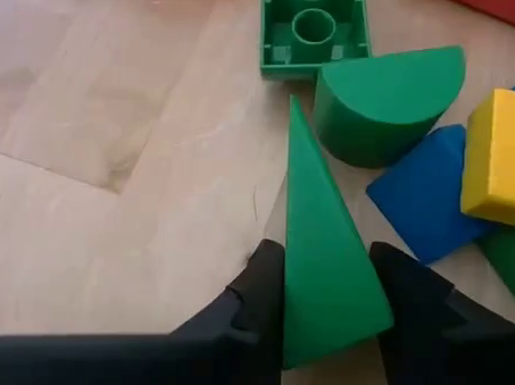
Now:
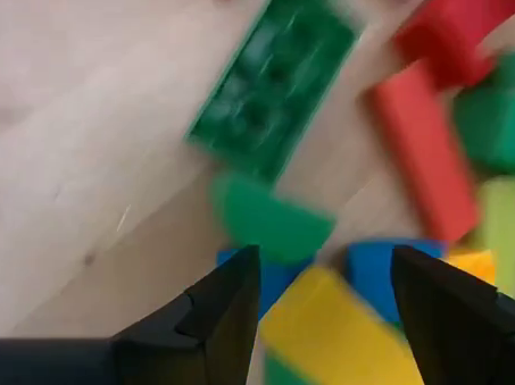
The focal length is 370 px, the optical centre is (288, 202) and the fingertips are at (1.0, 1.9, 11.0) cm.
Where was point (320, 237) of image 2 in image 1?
[459, 63]
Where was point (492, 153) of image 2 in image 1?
out of view
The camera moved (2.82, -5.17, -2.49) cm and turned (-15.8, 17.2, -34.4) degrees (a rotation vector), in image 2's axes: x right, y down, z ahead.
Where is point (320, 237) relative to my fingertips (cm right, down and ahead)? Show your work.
In image 1: (459, 63)
Lens distortion: small
Without the rotation = (459, 63) rotated by (15.8, -17.2, 34.4) degrees = (429, 57)
Parallax in y = 57 - 237 = -180 px
Pixels from centre = 57 - 202 = -145 px
Depth = (focal length * move down - pixels from centre * move ahead) / parallax = (370 * (-5.17) - (-145) * (-2.49)) / (-180) = (-1912.9 - 361.05) / (-180) = -2273.95 / (-180) = 12.6 cm
Right of the camera = (x - centre x) * depth / focal length = (320 - 288) * 12.6 / 370 = 1.1 cm
Down from the camera = (y - centre y) * depth / focal length = (237 - 202) * 12.6 / 370 = 1.2 cm
From the fingertips = (right, down, depth) - fingertips = (1.1, 1.2, 12.6) - (1.0, 1.9, 11.0) = (0.1, -0.7, 1.6) cm
If I closed now, would that point be between the fingertips? no
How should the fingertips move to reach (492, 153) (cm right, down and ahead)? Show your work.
In image 1: out of view, so can't triangulate
Depth by eye: about 14.6 cm
Right of the camera: about 8.2 cm
Down from the camera: about -1.9 cm
From the fingertips = (right, down, depth) - fingertips = (8.2, -1.9, 14.6) - (1.0, 1.9, 11.0) = (7.2, -3.8, 3.6) cm
If I closed now, would that point be between the fingertips? no
